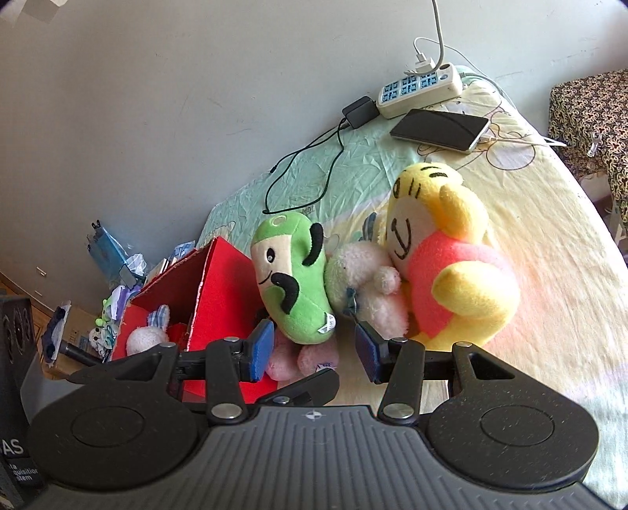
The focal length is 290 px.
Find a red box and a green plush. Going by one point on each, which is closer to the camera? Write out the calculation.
Red box: pixel (210, 291), depth ≈ 29.8 cm
Green plush: pixel (286, 245), depth ≈ 26.2 cm
Depths: 26.2 < 29.8
Closer: green plush
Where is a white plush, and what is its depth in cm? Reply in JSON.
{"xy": [363, 266], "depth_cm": 25.0}
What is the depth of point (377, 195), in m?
0.399
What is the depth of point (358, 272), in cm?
25.0
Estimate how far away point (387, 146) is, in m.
0.450
